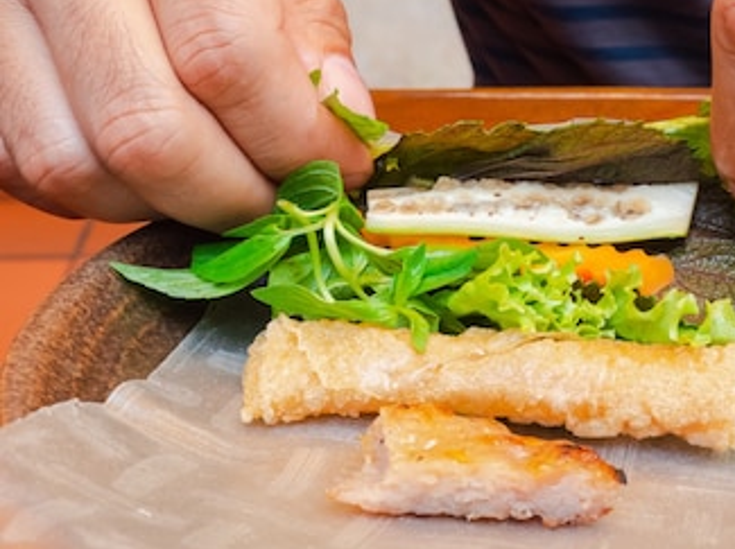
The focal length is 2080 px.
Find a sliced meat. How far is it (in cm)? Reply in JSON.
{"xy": [473, 471], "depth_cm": 41.1}
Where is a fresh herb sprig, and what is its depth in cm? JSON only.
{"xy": [317, 263], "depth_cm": 47.6}
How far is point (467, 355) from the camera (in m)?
0.458
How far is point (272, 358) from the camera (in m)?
0.452
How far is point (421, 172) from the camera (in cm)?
51.3
